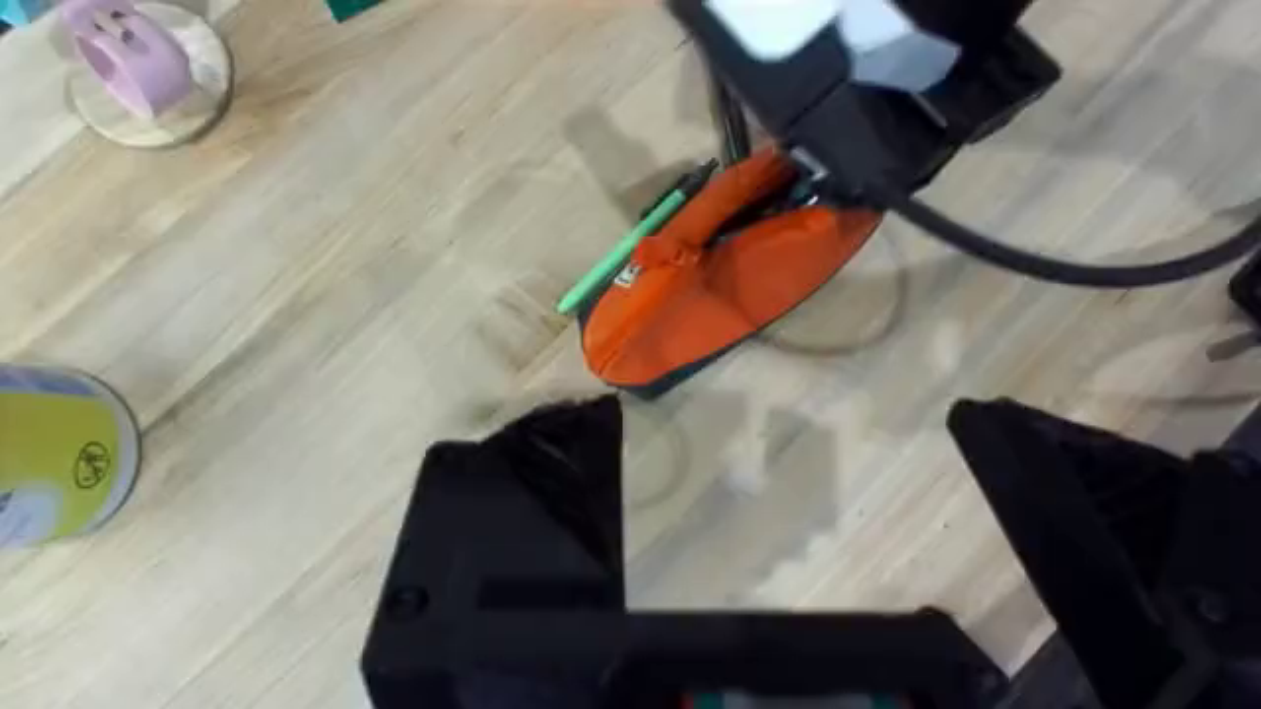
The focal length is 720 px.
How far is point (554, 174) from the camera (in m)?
0.483
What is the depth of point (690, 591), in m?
0.454
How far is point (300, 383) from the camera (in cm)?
46.1
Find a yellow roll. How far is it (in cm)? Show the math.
Pixel: (58, 473)
Edge pixels: (70, 371), (70, 536)
Apparent size = 536 - 371 = 165 px
True size ~ 9.6 cm
Depth = focal length * true size / apparent size = 720 * 9.6 / 165 = 41.9 cm
